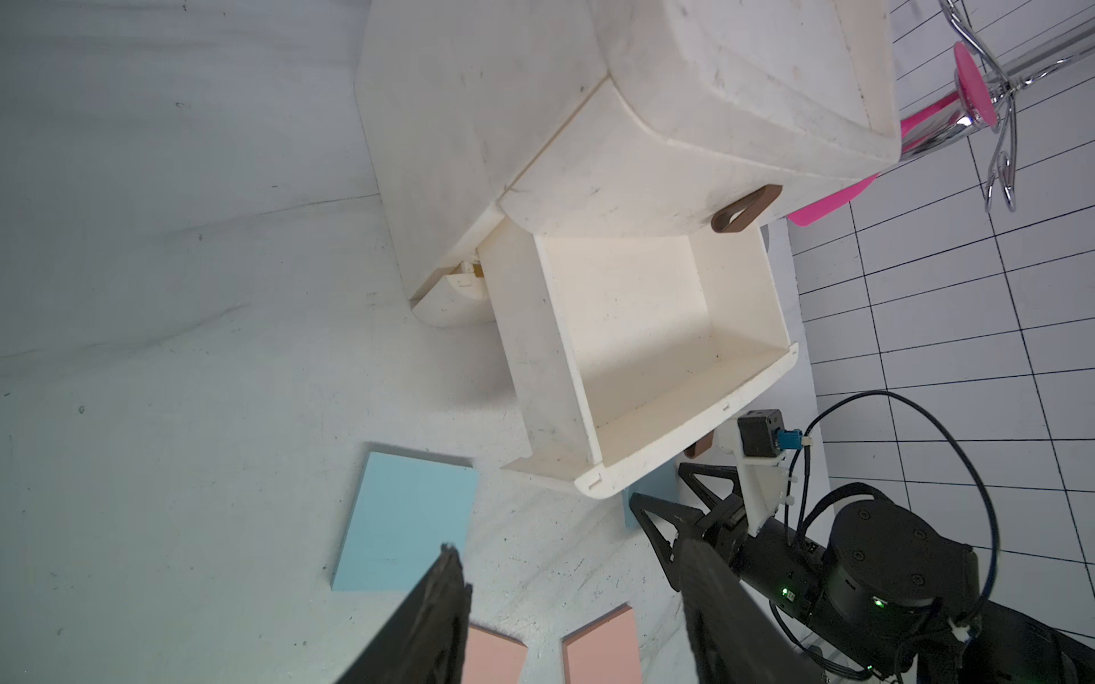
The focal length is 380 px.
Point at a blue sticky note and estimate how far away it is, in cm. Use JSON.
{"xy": [412, 507], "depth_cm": 26.4}
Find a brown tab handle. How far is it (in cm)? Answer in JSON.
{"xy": [754, 203], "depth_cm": 21.5}
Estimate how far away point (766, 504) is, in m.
0.325
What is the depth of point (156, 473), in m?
0.199
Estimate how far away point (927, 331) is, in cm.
61.7
